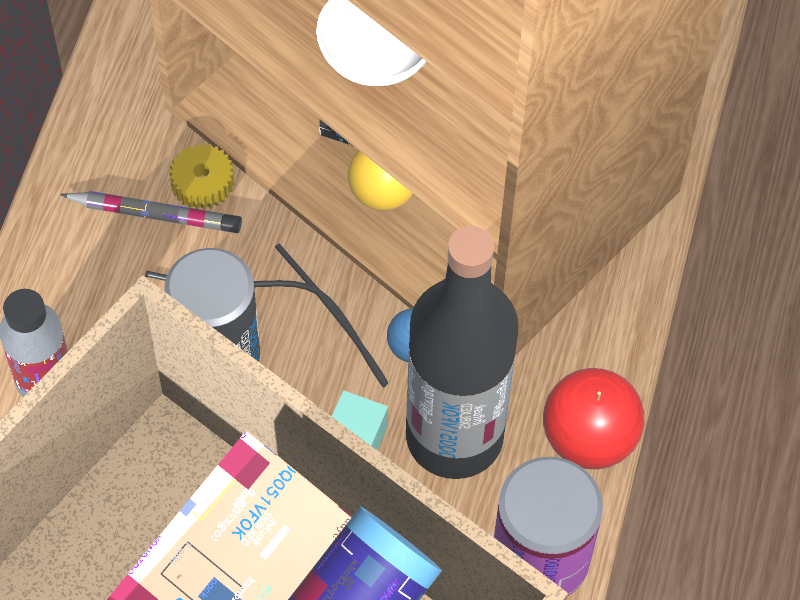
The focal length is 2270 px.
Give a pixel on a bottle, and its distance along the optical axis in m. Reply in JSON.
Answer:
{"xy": [30, 338], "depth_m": 1.673}

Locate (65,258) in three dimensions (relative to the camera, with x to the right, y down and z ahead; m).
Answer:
(-0.268, -0.033, 1.817)

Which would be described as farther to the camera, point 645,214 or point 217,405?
point 645,214

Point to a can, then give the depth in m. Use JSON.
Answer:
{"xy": [551, 518], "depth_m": 1.602}

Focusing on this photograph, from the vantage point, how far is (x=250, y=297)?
1.669 metres

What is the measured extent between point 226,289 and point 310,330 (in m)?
0.138

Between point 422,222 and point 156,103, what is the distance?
0.250 m

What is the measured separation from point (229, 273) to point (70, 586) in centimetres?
26.2

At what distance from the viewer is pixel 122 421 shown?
1.725m

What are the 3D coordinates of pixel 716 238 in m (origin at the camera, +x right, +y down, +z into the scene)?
(0.394, -0.076, 2.821)

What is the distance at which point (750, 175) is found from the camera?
2864 millimetres

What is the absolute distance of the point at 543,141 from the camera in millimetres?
1496

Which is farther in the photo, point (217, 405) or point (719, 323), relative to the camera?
point (719, 323)

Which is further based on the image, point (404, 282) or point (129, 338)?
point (404, 282)

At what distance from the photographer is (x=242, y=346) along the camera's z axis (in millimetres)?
1708

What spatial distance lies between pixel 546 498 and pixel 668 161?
31.4 centimetres

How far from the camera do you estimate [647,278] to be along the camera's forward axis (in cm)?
181.6

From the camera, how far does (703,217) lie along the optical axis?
111.60 inches

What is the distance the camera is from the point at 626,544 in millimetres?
2632
